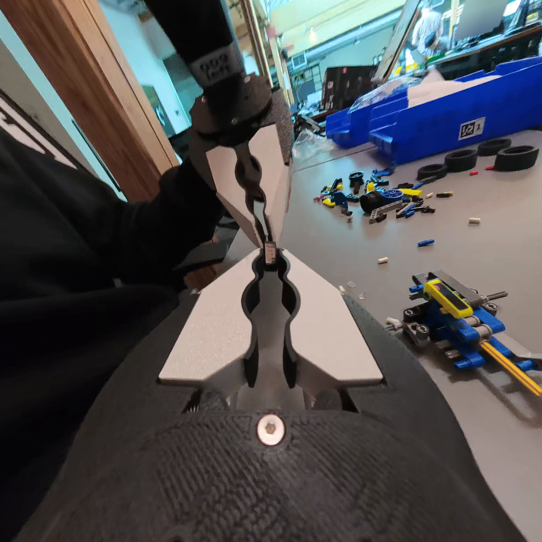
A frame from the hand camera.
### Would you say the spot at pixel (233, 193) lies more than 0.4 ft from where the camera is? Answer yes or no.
Yes.

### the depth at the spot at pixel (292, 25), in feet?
Its depth is about 15.8 ft.

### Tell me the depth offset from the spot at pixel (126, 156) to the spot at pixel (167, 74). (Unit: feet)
Estimated 12.0 ft.

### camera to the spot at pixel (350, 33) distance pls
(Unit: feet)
Maybe 15.5 ft.

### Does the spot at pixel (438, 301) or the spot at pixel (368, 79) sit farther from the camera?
I'd go with the spot at pixel (368, 79).

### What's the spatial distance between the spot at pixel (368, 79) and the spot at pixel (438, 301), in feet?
They're about 6.0 ft apart.

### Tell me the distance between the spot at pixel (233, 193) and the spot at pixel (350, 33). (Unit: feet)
22.5 ft or so.

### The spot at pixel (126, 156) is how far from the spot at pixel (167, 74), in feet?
Approximately 17.2 ft.

